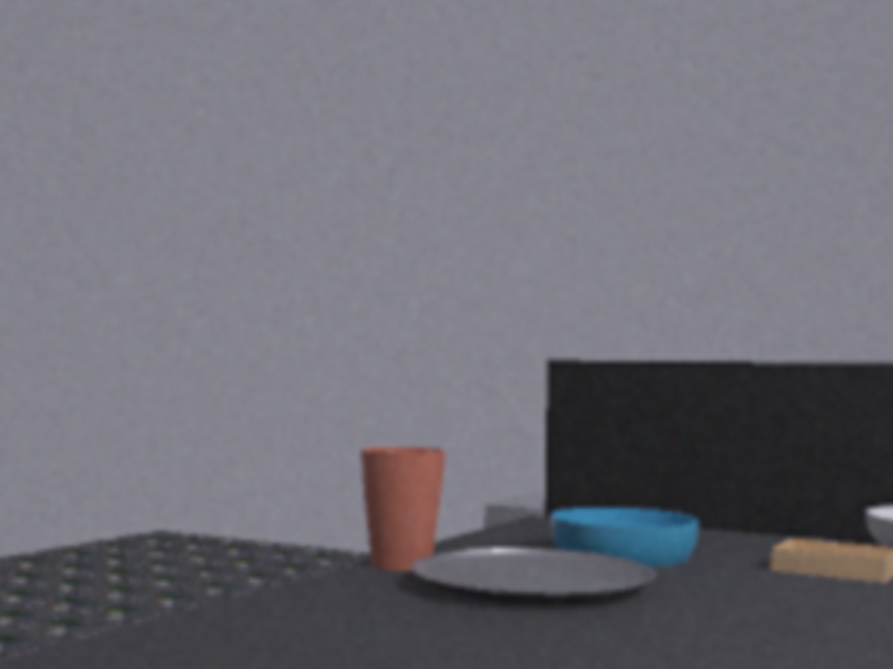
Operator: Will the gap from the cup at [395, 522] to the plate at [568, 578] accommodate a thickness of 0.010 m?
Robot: yes
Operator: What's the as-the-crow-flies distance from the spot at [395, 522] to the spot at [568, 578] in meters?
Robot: 0.161
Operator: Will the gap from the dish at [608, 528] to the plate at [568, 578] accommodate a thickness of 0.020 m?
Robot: yes
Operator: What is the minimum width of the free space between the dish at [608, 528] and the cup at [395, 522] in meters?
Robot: 0.126
